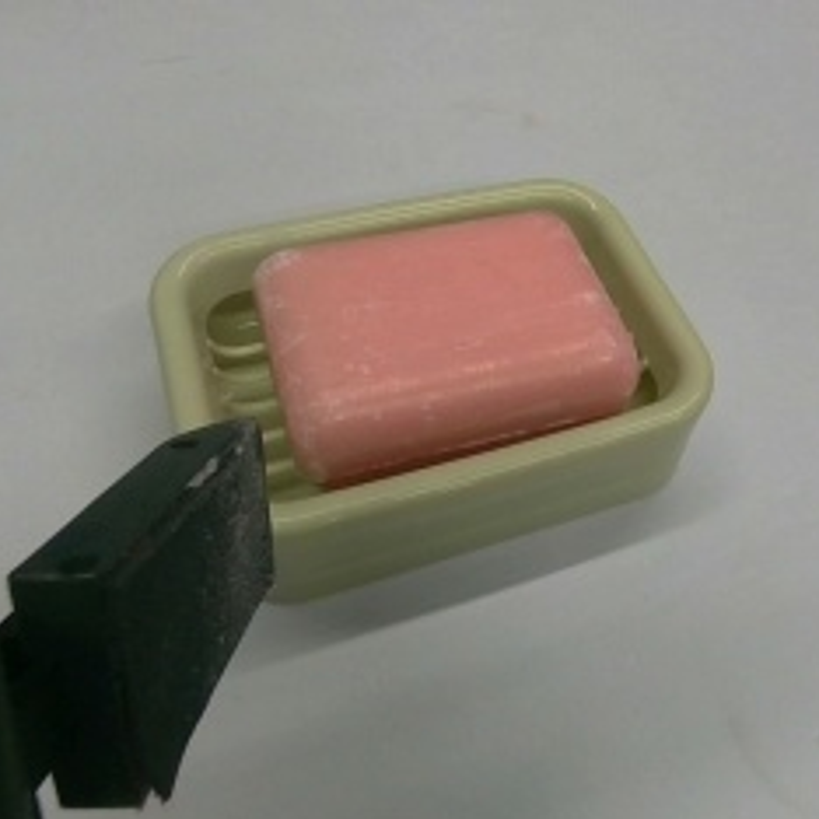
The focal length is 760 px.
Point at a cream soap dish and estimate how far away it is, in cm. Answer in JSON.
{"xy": [449, 502], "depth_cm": 16.0}
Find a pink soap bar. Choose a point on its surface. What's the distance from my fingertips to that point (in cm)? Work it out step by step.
Where the fingertips would meet: at (555, 470), depth ≈ 11.4 cm
Pink soap bar: at (446, 344), depth ≈ 16.0 cm
Ahead = object depth - fingertip depth = 16.0 - 11.4 = 4.6 cm
Right of the fingertips ≈ -1.9 cm
Down from the fingertips ≈ -2.3 cm
Distance = √(ahead² + right² + down²) = √(4.6² + (-1.9)² + (-2.3)²) = 5.5 cm
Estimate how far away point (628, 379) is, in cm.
16.7
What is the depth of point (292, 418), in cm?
15.2
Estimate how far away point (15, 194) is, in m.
0.227
